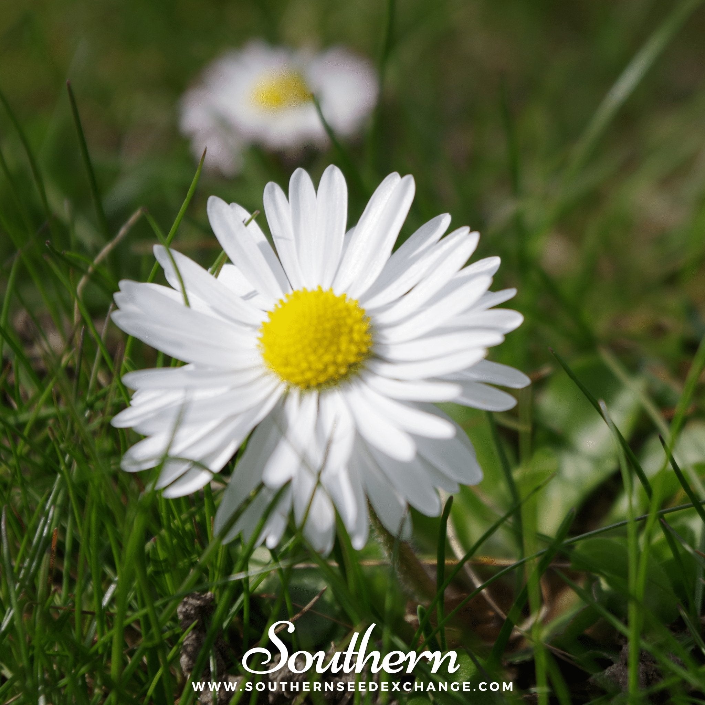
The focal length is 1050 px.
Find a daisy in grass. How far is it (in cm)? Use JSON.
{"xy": [318, 361], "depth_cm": 6.0}
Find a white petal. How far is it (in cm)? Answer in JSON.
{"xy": [211, 407], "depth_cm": 5.7}
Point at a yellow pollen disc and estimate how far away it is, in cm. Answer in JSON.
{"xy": [314, 337], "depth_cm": 6.0}
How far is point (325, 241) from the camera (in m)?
0.065
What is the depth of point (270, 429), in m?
0.059
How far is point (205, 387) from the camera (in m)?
0.058
